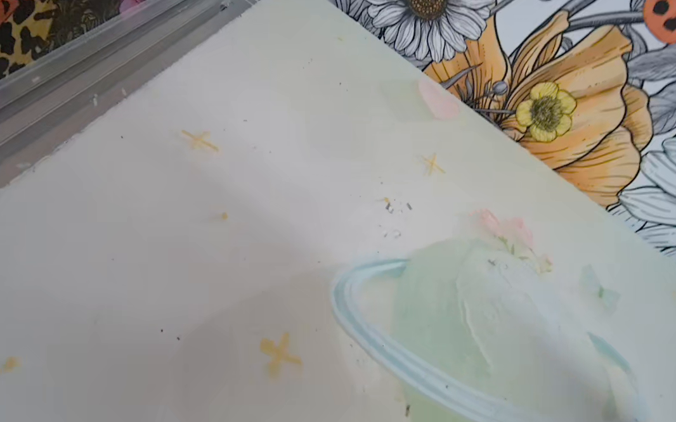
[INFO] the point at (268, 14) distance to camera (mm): 376
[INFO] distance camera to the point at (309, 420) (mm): 205
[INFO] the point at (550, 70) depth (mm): 416
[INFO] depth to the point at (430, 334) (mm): 264
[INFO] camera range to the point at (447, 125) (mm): 409
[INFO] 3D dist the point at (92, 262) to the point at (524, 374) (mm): 266
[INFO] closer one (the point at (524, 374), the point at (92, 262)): point at (92, 262)
